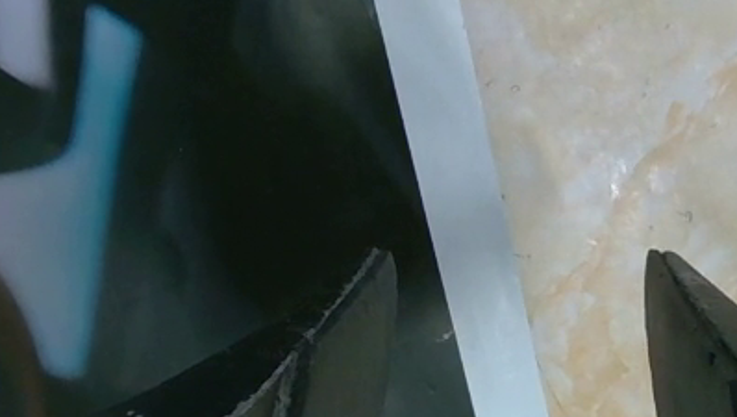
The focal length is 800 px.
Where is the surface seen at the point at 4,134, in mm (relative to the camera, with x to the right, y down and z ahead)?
(-61, -13, 150)

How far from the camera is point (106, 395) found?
165 millimetres

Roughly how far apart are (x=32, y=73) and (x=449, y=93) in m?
0.07

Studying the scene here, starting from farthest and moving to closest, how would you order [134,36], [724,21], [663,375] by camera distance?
[724,21] > [134,36] > [663,375]

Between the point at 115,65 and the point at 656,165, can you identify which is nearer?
the point at 115,65

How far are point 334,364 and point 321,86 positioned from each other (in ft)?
0.23

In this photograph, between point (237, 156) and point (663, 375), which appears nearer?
point (663, 375)

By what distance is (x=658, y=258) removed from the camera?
13.6 cm

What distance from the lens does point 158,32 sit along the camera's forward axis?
5.94 inches

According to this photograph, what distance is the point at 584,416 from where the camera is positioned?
0.643 feet

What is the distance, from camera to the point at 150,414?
8.1 centimetres

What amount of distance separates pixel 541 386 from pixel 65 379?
0.10 m

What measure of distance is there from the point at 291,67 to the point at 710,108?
0.10 meters

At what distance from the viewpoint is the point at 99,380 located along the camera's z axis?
164 mm

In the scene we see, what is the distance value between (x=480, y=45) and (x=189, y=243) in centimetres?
7.0

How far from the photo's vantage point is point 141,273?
16.1 cm

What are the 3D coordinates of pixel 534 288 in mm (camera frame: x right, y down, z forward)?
(39, 19, 184)

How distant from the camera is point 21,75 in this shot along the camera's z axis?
0.15m

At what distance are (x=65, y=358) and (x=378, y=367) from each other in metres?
0.06

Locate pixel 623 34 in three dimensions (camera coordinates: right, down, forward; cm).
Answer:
(5.8, -4.0, 17.3)

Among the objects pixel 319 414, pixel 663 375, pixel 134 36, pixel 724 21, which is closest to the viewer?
pixel 319 414

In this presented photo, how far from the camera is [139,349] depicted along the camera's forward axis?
164 millimetres

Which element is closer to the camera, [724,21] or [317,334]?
[317,334]
